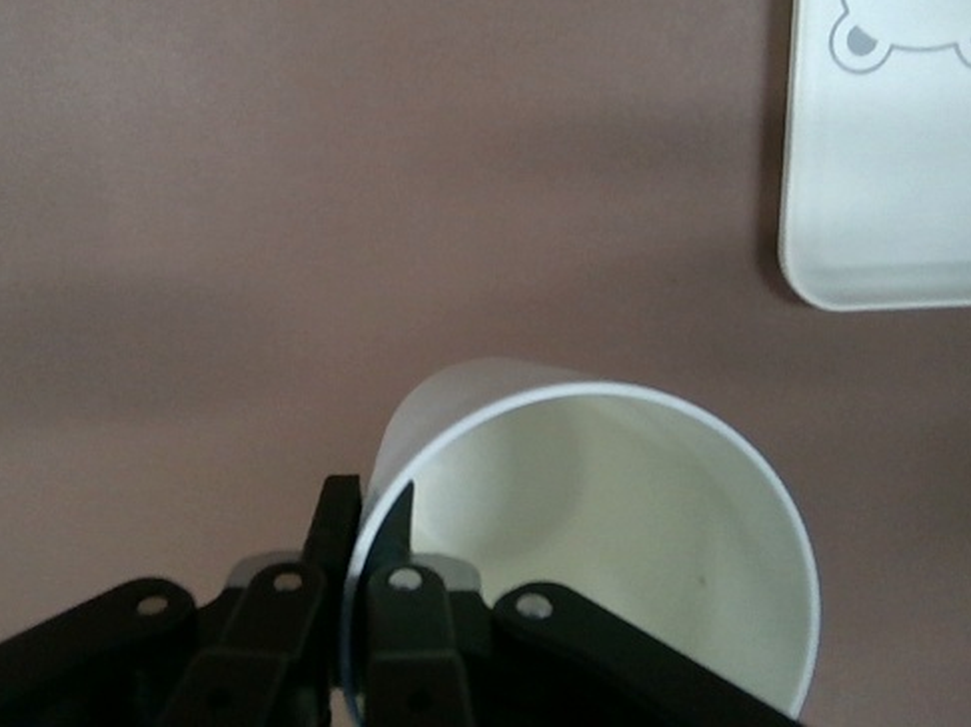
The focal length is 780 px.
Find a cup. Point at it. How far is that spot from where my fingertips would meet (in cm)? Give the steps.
Where the fingertips would meet: at (365, 549), depth ≈ 16.4 cm
Cup: at (610, 488), depth ≈ 19.4 cm
Ahead = object depth − fingertip depth = 19.4 − 16.4 = 3.0 cm
Right of the fingertips ≈ 6.0 cm
Down from the fingertips ≈ -0.4 cm
Distance = √(ahead² + right² + down²) = √(3.0² + 6.0² + (-0.4)²) = 6.7 cm
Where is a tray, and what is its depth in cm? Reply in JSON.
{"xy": [916, 136], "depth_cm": 38.1}
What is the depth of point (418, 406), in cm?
18.3
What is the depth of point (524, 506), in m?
0.204
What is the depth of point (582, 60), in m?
0.372
